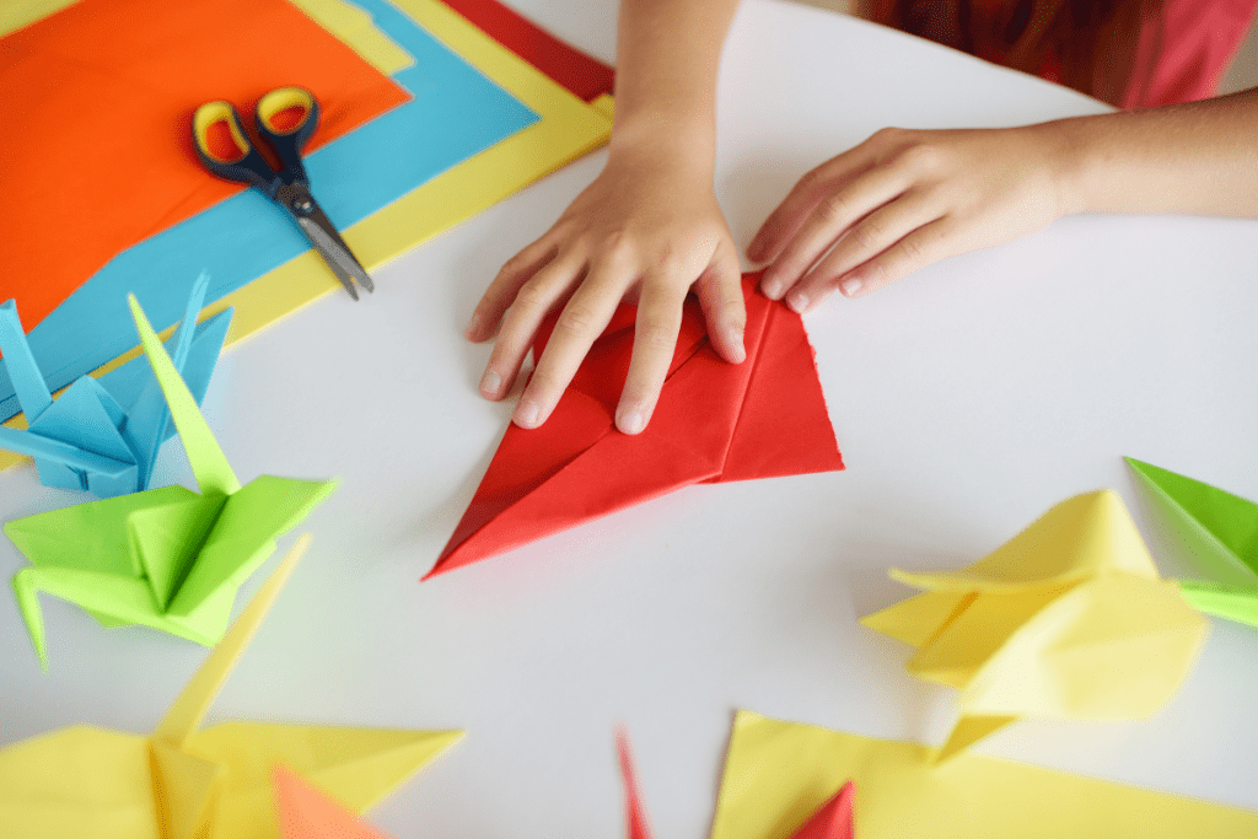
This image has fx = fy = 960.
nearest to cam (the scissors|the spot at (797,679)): The spot at (797,679)
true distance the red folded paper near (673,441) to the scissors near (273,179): 9.9 in
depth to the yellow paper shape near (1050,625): 12.1 in
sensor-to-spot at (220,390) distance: 16.7 in
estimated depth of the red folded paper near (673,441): 15.9 in
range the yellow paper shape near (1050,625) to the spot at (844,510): 3.9 in
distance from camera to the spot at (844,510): 15.2 in
